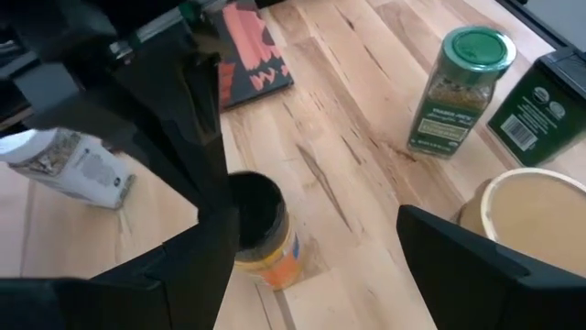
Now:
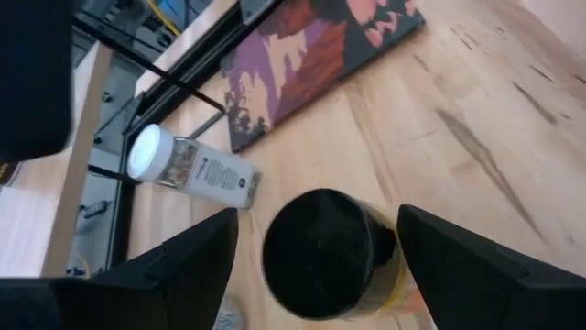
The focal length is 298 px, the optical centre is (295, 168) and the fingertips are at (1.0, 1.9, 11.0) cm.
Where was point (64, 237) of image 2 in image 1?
out of view
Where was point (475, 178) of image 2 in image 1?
[317, 193]
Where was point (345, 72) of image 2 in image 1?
[230, 103]
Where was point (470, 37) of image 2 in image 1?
[319, 101]
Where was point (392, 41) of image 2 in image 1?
[269, 89]
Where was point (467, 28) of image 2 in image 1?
[318, 95]
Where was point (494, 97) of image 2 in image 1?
[331, 142]
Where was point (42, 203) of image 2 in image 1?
out of view
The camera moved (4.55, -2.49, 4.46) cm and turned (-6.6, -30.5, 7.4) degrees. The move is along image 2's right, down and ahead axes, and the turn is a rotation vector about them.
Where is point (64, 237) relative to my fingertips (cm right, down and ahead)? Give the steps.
Same point in image 1: out of view, so can't triangulate
Depth by eye ≈ 17.3 cm
Right of the camera ≈ -13.6 cm
Down from the camera ≈ 4.1 cm
Offset = (right, down, depth) - fingertips = (-13.6, 4.1, 17.3) - (1.0, 1.9, 11.0) = (-14.6, 2.2, 6.3) cm
If I closed now, would that point be between the fingertips? no
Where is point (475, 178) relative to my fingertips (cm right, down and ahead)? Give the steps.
Same point in image 1: (317, 193)
Lens distortion: small
With the camera's turn undone = (317, 193) rotated by (6.6, 30.5, -7.4) degrees = (502, 144)
Shift in y = 144 - 178 = -34 px
Pixels from centre = 144 - 168 = -24 px
Depth = (focal length · move down - pixels from centre · move ahead) / shift = (298 · (-2.49) - (-24) · 4.46) / (-34) = (-742.02 - (-107.04)) / (-34) = -634.98 / (-34) = 18.7 cm
Right of the camera = (x - centre x) · depth / focal length = (475 - 295) · 18.7 / 298 = 11.3 cm
Down from the camera = (y - centre y) · depth / focal length = (178 - 168) · 18.7 / 298 = 0.6 cm
Offset = (right, down, depth) - fingertips = (11.3, 0.6, 18.7) - (1.0, 1.9, 11.0) = (10.3, -1.3, 7.7) cm
If I closed now, would that point be between the fingertips? no
